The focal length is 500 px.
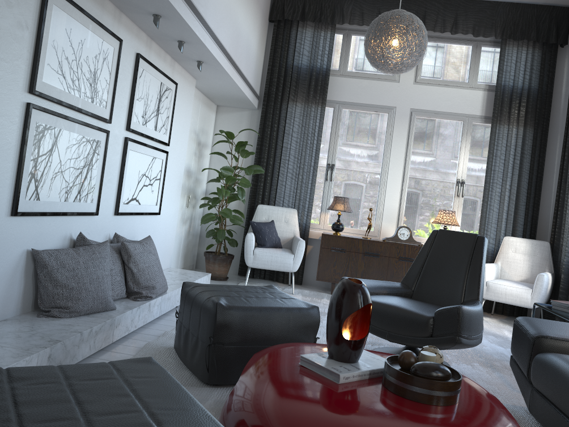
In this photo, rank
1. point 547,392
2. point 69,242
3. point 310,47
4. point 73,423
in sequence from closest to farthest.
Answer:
1. point 73,423
2. point 547,392
3. point 69,242
4. point 310,47

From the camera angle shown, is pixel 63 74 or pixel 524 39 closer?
pixel 63 74

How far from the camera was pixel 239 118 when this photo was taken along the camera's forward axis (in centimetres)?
573

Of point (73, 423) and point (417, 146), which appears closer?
point (73, 423)

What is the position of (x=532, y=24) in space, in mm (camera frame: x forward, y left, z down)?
(5195, -2606, -1983)

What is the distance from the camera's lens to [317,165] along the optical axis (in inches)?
216

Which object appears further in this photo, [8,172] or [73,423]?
[8,172]

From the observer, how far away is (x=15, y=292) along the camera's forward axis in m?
2.40

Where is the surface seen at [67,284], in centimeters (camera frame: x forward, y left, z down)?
(252, 108, 35)

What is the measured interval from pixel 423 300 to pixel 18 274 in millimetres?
2353

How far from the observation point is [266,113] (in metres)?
5.60

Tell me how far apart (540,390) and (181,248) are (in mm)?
3714

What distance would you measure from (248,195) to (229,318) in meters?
3.52

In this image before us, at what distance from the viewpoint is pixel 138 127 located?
346cm

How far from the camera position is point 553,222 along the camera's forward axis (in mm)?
5049

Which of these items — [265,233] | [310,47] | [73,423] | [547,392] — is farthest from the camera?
[310,47]

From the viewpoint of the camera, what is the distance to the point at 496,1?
5.24 m

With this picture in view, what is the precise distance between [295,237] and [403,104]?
1.90 meters

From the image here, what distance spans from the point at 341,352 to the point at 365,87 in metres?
4.34

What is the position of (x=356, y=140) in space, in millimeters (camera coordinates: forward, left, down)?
(5598, -810, -814)

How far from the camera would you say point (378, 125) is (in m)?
5.57

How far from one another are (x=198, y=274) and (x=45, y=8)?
8.53 ft

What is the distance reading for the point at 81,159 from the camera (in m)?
2.79
